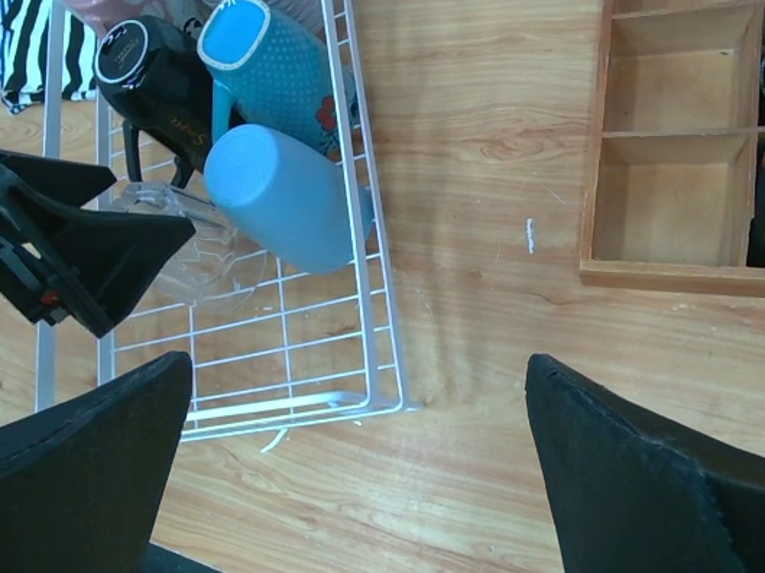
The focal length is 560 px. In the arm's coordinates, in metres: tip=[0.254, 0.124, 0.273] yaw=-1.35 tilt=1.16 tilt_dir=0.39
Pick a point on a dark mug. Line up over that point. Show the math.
Dark mug: pixel (151, 74)
Going straight down, the gripper lands at: (507, 414)
Offset right in the image ≈ -0.195 m
Offset up in the image ≈ 0.214 m
Image right, in the arm's axes = (cos(yaw), sin(yaw)) = (cos(-1.35), sin(-1.35)) = (0.219, -0.976)
Image up, in the arm's axes = (-sin(yaw), cos(yaw)) = (0.976, 0.219)
Move = offset right × image right + offset up × image up = -0.195 × (0.219, -0.976) + 0.214 × (0.976, 0.219) = (0.166, 0.237) m
Goal = tip + move = (0.254, 0.124) + (0.166, 0.237) = (0.420, 0.361) m
Distance to move = √(0.166² + 0.237²) = 0.289 m
Lined up to begin with (within 0.02 m)? 0.289 ≥ 0.02, so no
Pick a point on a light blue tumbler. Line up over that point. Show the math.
Light blue tumbler: pixel (274, 185)
Going straight down, the gripper lands at: (507, 414)
Offset right in the image ≈ -0.099 m
Offset up in the image ≈ 0.120 m
Image right, in the arm's axes = (cos(yaw), sin(yaw)) = (cos(-1.35), sin(-1.35)) = (0.219, -0.976)
Image up, in the arm's axes = (-sin(yaw), cos(yaw)) = (0.976, 0.219)
Move = offset right × image right + offset up × image up = -0.099 × (0.219, -0.976) + 0.120 × (0.976, 0.219) = (0.095, 0.123) m
Goal = tip + move = (0.254, 0.124) + (0.095, 0.123) = (0.349, 0.247) m
Distance to move = √(0.095² + 0.123²) = 0.155 m
Lined up to begin with (within 0.02 m)? 0.155 ≥ 0.02, so no
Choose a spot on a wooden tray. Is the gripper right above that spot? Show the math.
Wooden tray: pixel (691, 16)
Going straight down, the gripper lands at: (507, 414)
Offset right in the image ≈ 0.138 m
Offset up in the image ≈ 0.243 m
Image right, in the arm's axes = (cos(yaw), sin(yaw)) = (cos(-1.35), sin(-1.35)) = (0.219, -0.976)
Image up, in the arm's axes = (-sin(yaw), cos(yaw)) = (0.976, 0.219)
Move = offset right × image right + offset up × image up = 0.138 × (0.219, -0.976) + 0.243 × (0.976, 0.219) = (0.267, -0.081) m
Goal = tip + move = (0.254, 0.124) + (0.267, -0.081) = (0.521, 0.043) m
Distance to move = √(0.267² + (-0.081)²) = 0.279 m
Lined up (within 0.02 m)? 0.279 ≥ 0.02, so no
